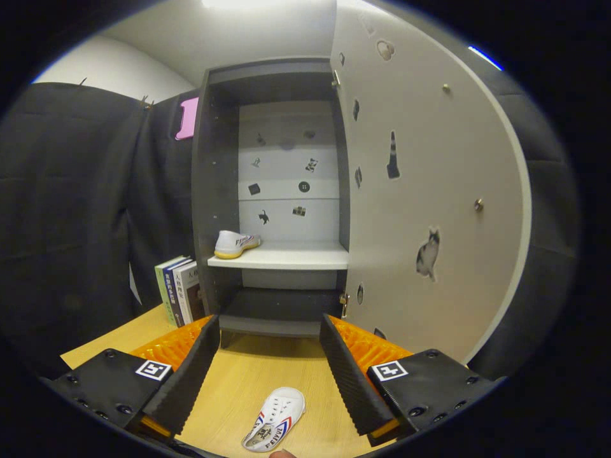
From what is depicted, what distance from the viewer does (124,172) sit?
753 mm

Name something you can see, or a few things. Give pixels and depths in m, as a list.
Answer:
- shoe cabinet (219, 191): 0.519 m
- wooden table (245, 375): 0.350 m

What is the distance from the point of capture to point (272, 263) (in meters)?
0.42

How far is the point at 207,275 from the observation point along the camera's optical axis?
40.9 centimetres

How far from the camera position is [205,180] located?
0.43 meters

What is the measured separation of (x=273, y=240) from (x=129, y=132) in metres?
1.14

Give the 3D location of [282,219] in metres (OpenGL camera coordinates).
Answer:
(-0.074, 0.035, -0.689)

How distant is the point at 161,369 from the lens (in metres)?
0.05

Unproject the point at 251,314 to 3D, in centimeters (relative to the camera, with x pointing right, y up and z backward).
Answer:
(-13.2, -25.1, -47.9)

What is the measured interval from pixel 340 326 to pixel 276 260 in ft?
1.07

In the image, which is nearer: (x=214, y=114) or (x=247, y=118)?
(x=214, y=114)

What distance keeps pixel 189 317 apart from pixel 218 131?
622mm

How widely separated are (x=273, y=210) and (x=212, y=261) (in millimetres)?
325

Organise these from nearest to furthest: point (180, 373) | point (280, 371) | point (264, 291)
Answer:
1. point (180, 373)
2. point (280, 371)
3. point (264, 291)

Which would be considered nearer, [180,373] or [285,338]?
[180,373]

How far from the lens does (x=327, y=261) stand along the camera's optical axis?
0.45 metres

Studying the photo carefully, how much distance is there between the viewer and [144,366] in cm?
5.0

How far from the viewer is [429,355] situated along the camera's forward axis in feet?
0.23
